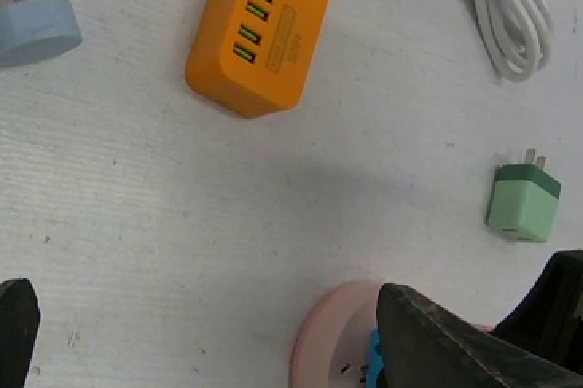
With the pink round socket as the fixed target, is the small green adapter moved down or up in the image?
down
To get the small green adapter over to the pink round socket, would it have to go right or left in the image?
left
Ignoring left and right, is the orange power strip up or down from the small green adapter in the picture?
up
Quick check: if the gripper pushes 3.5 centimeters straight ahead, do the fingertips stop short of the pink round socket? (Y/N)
Y
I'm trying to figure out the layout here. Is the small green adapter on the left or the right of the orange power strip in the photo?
right
